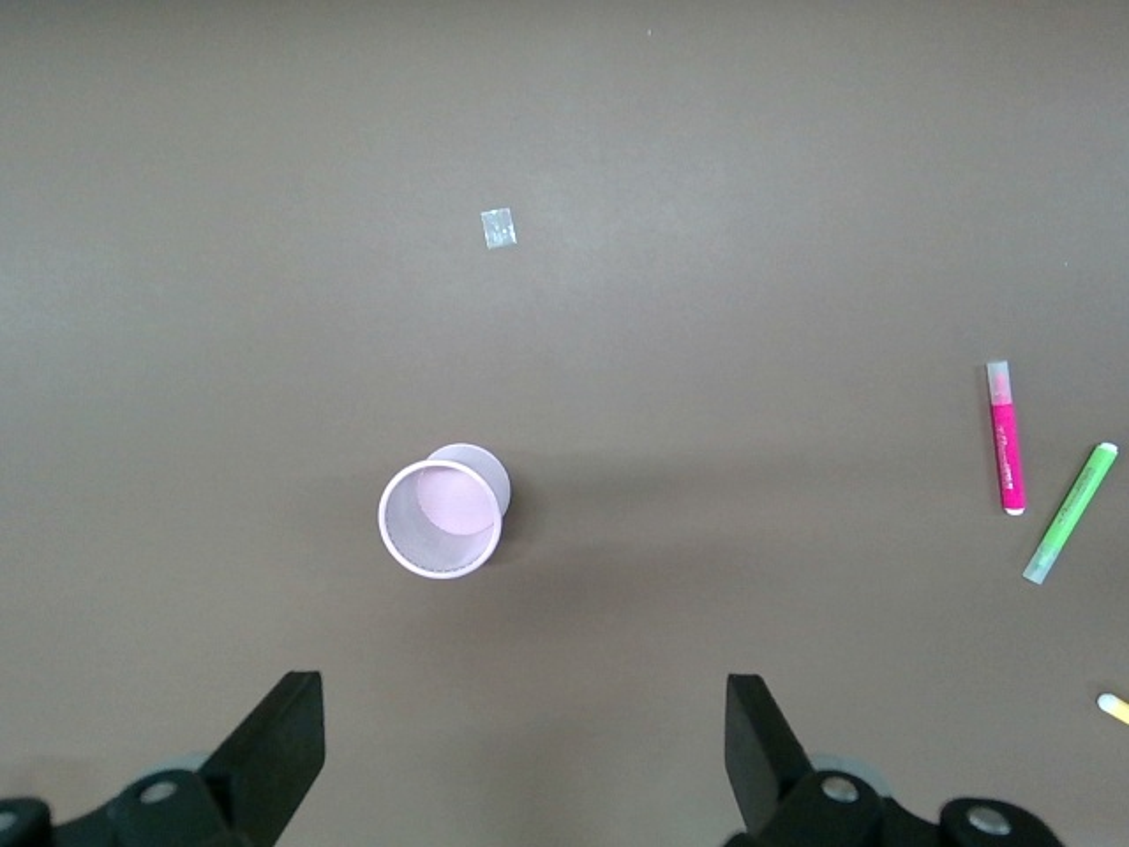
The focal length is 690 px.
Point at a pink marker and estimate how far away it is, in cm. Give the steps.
Location: (1006, 433)
Endpoints: (997, 363), (1015, 513)
Apparent size = sqrt((1015 - 997)**2 + (513 - 363)**2) = 151 px
Physical size ~ 13.0 cm
Distance from the camera = focal length * physical size / apparent size = 690 * 13.0 / 151 = 59.4 cm
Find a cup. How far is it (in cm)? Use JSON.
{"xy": [445, 503], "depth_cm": 59.3}
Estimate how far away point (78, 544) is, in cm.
61.3
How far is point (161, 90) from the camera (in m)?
0.551
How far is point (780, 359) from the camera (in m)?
0.570
